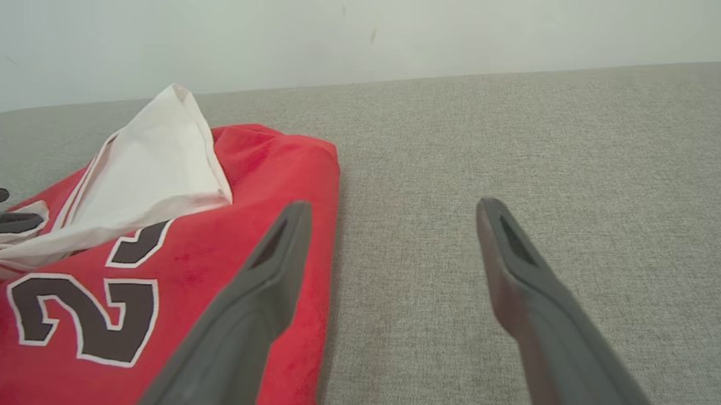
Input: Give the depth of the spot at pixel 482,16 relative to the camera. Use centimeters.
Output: The distance from the camera to the spot at pixel 482,16 is 49.3 centimeters.
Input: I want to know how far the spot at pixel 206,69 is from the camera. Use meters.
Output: The camera sees the spot at pixel 206,69 at a depth of 0.616 meters.
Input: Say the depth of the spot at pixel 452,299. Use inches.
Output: Looking through the camera, the spot at pixel 452,299 is about 7.5 inches away.
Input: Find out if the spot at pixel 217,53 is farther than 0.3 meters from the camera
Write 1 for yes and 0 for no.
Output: 1
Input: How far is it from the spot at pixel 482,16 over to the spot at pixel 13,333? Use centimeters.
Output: Measured point to point, the spot at pixel 482,16 and the spot at pixel 13,333 are 51.8 centimeters apart.
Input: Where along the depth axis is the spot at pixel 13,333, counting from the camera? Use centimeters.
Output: The camera sees the spot at pixel 13,333 at a depth of 22.7 centimeters.
